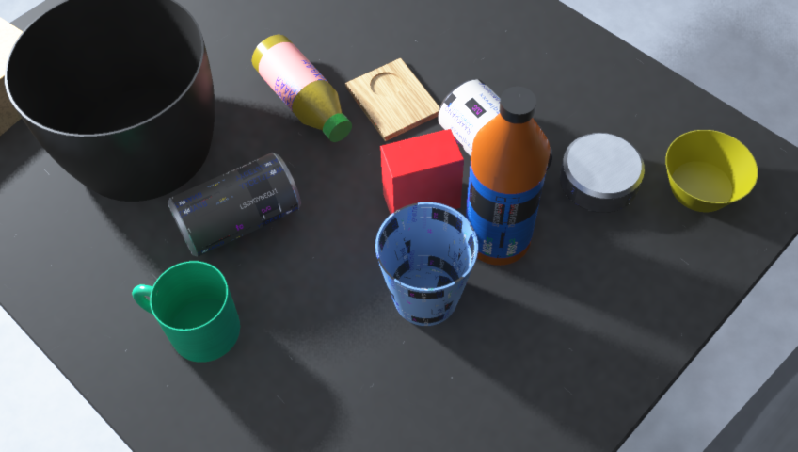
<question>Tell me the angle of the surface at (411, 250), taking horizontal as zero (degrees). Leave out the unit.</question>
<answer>82</answer>
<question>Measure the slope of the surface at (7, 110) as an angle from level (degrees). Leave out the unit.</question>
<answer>90</answer>
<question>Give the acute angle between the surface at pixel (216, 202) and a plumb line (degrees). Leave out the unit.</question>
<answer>71</answer>
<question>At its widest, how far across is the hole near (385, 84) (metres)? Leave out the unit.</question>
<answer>0.037</answer>
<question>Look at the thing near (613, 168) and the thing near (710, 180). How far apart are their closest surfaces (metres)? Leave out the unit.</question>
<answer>0.022</answer>
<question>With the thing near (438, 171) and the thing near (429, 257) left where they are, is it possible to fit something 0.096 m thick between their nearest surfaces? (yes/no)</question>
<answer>No</answer>
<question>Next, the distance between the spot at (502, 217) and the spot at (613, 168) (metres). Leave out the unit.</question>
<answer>0.168</answer>
